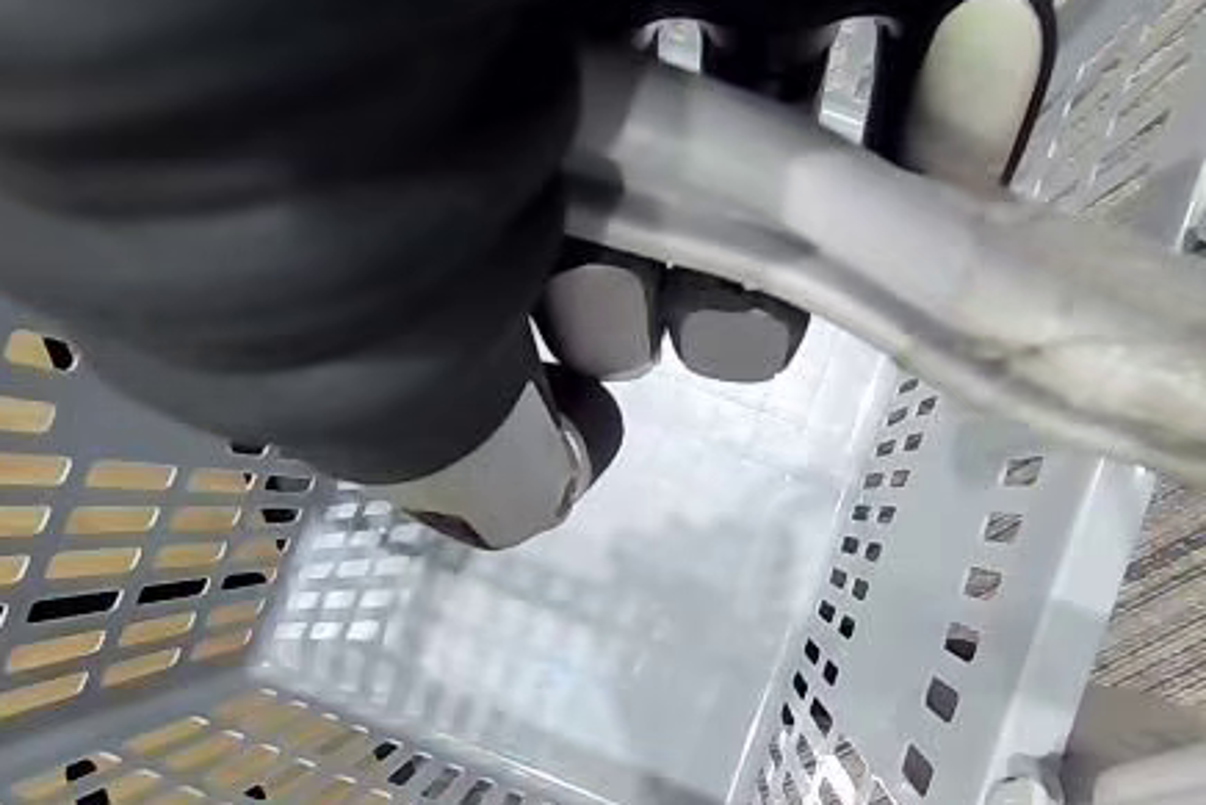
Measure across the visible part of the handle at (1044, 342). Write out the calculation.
True size ≈ 1.7 cm
Endpoints: (1020, 418), (1083, 223)
Size in pixels = sqrt((1083 - 1020)^2 + (418 - 223)^2) = 205 px
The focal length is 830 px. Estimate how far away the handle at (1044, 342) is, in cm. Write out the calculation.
Depth = focal length * true size / size in pixels = 830 * 1.7 / 205 = 6.9 cm
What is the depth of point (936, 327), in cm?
7.0
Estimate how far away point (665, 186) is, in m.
0.071
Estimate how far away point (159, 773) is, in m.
0.269
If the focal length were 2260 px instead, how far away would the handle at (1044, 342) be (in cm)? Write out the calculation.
Depth = focal length * true size / size in pixels = 2260 * 1.7 / 205 = 18.7 cm
